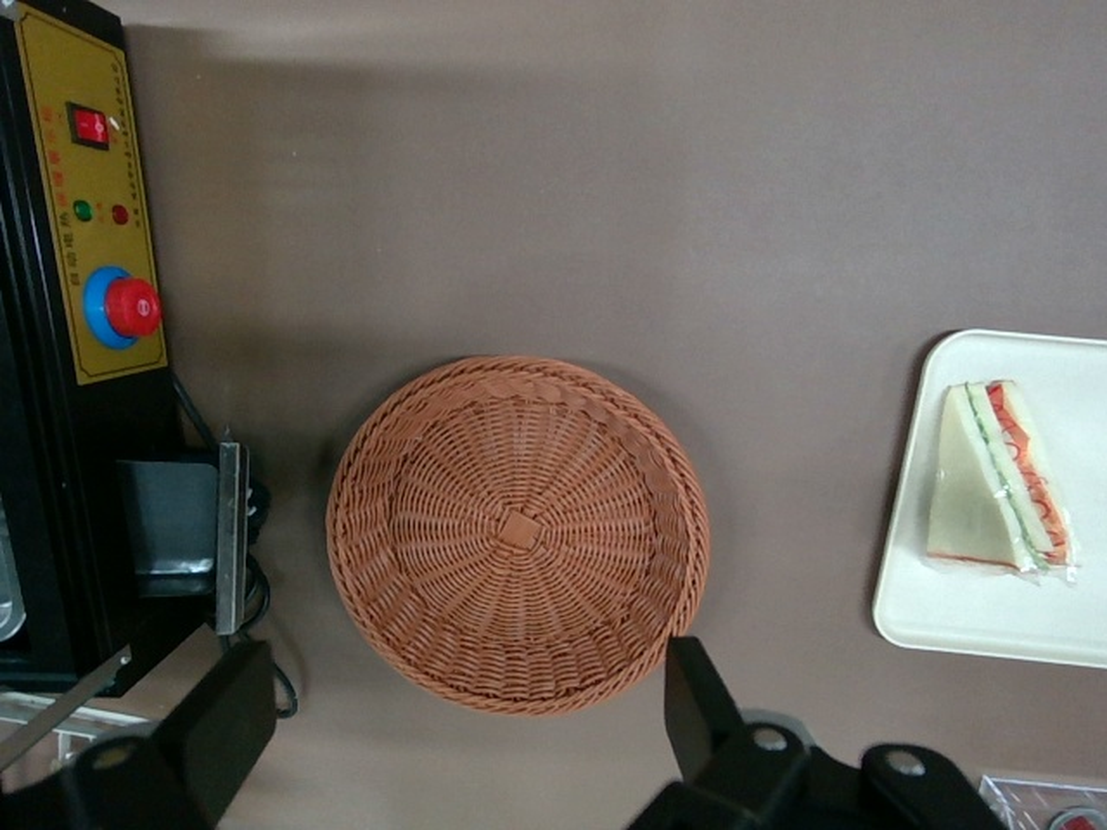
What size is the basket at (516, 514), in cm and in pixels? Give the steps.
True span ≈ 28.9 cm
Edge pixels: (329, 536), (708, 536)
Span in the image = 708 - 329 = 379 px
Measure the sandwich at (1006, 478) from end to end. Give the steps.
True span ≈ 13.2 cm
Edge pixels: (996, 563), (1017, 389)
Span in the image = sqrt((1017 - 996)^2 + (563 - 389)^2) = 175 px
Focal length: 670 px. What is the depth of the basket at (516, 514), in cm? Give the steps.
Distance = focal length * true span / span in the image = 670 * 28.9 / 379 = 51.1 cm
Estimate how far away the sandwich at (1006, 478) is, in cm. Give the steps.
Distance = focal length * true span / span in the image = 670 * 13.2 / 175 = 50.5 cm
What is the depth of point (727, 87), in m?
0.477
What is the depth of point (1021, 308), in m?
0.500
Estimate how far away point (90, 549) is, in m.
0.469
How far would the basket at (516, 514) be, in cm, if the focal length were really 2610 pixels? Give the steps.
Distance = focal length * true span / span in the image = 2610 * 28.9 / 379 = 199.0 cm
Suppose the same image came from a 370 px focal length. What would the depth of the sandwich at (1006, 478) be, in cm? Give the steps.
Distance = focal length * true span / span in the image = 370 * 13.2 / 175 = 27.9 cm
